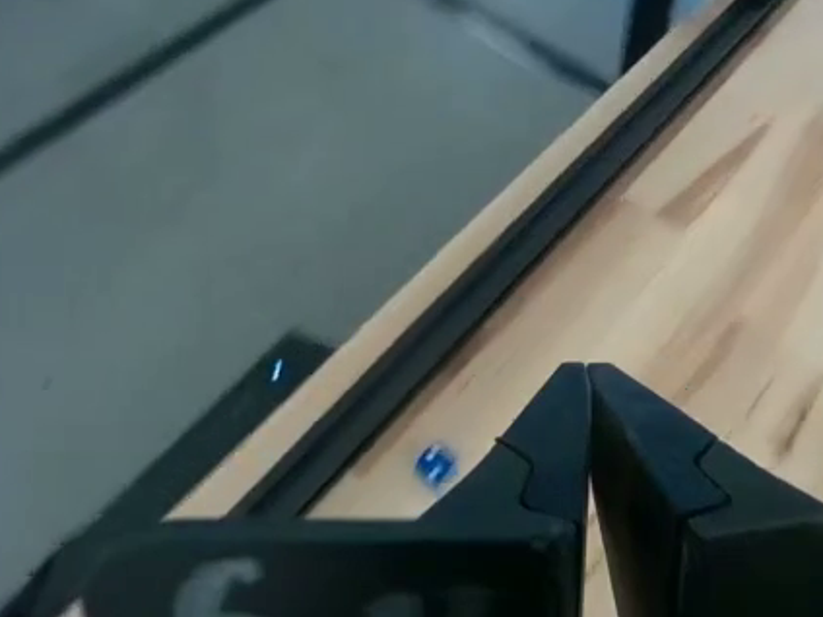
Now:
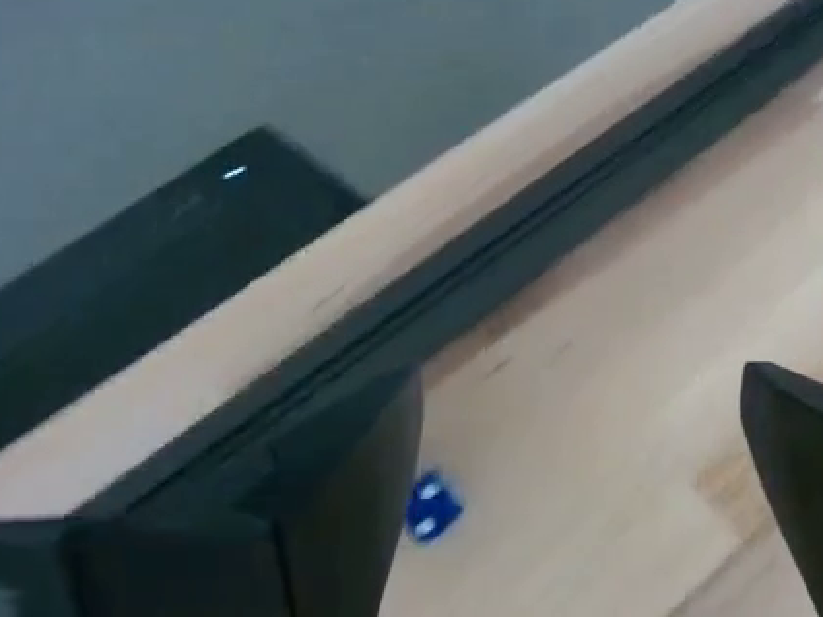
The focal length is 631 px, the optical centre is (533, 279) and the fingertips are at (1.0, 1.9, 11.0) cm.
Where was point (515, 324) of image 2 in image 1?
[469, 360]
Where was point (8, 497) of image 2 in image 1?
[202, 511]
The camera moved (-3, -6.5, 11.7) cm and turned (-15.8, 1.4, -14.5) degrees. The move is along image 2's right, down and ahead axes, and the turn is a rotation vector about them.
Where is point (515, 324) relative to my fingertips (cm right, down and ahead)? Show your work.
Same point in image 1: (469, 360)
Lens distortion: small
Corrected for the turn = (469, 360) rotated by (15.8, -1.4, 14.5) degrees = (457, 166)
Parallax in y = 166 - 324 = -158 px
Pixels from centre = 166 - 279 = -113 px
Depth = (focal length · move down - pixels from centre · move ahead) / parallax = (631 · (-6.5) - (-113) · 11.7) / (-158) = (-4101.5 - (-1322.1)) / (-158) = -2779.4 / (-158) = 17.6 cm
Right of the camera = (x - centre x) · depth / focal length = (515 - 533) · 17.6 / 631 = -0.5 cm
Down from the camera = (y - centre y) · depth / focal length = (324 - 279) · 17.6 / 631 = 1.3 cm
Offset = (right, down, depth) - fingertips = (-0.5, 1.3, 17.6) - (1.0, 1.9, 11.0) = (-1.5, -0.6, 6.6) cm
Would the fingertips close on that exact spot? no
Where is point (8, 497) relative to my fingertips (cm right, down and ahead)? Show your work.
Same point in image 1: (202, 511)
Lens distortion: small
Corrected for the turn = (202, 511) rotated by (15.8, -1.4, 14.5) degrees = (172, 243)
Parallax in y = 243 - 497 = -254 px
Pixels from centre = 243 - 279 = -36 px
Depth = (focal length · move down - pixels from centre · move ahead) / parallax = (631 · (-6.5) - (-36) · 11.7) / (-254) = (-4101.5 - (-421.2)) / (-254) = -3680.3 / (-254) = 14.5 cm
Right of the camera ≈ -12.2 cm
Down from the camera ≈ 5.1 cm
Offset = (right, down, depth) - fingertips = (-12.2, 5.1, 14.5) - (1.0, 1.9, 11.0) = (-13.2, 3.2, 3.5) cm
Would the fingertips close on that exact spot? no
